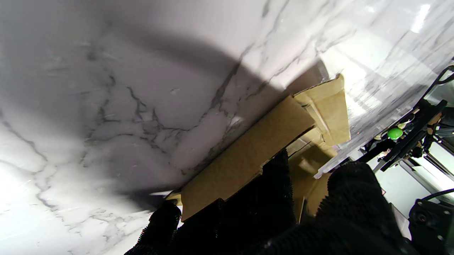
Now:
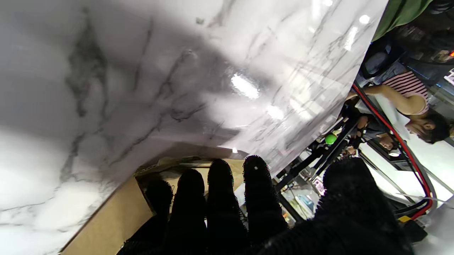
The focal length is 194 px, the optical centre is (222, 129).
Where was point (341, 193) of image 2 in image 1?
on the gripper
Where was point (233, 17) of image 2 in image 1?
out of view
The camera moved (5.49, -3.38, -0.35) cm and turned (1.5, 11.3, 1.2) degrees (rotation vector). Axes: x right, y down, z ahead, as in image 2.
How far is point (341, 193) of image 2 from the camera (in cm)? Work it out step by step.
Match in image 1: it moves with the camera, so can't triangulate
Depth by eye ≈ 6.5 cm
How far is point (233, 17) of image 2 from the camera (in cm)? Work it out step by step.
Match in image 1: out of view, so can't triangulate
Depth by eye ≈ 8.5 cm
